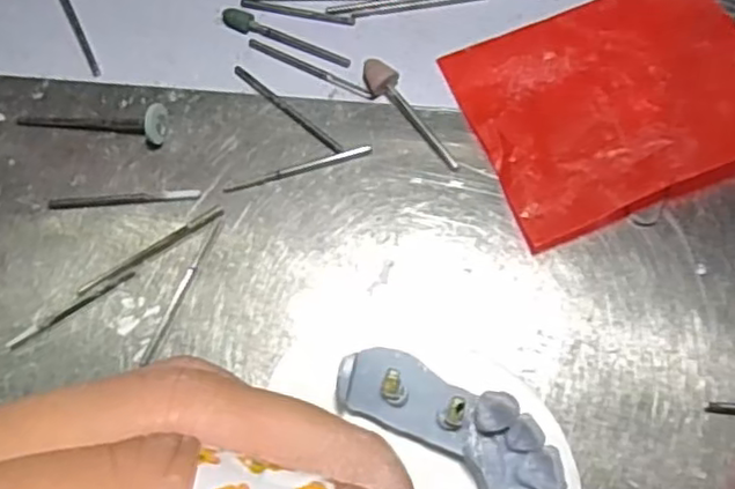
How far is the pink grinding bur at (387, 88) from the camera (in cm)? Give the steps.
Endpoints: (362, 68), (458, 164)
True size ≈ 4.0 cm
Size in pixels = √((458 - 362)² + (164 - 68)²) = 136 px
Focal length ≈ 740 px
Distance from the camera = focal length · true size / size in pixels = 740 · 4.0 / 136 = 21.8 cm
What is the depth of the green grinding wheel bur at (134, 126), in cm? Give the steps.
Endpoints: (16, 123), (167, 123)
True size ≈ 4.4 cm
Size in pixels = 167 - 16 = 151 px
Distance from the camera = focal length · true size / size in pixels = 740 · 4.4 / 151 = 21.6 cm
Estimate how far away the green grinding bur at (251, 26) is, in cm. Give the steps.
Endpoints: (222, 13), (348, 67)
True size ≈ 4.3 cm
Size in pixels = √((348 - 222)² + (67 - 13)²) = 137 px
Distance from the camera = focal length · true size / size in pixels = 740 · 4.3 / 137 = 23.2 cm
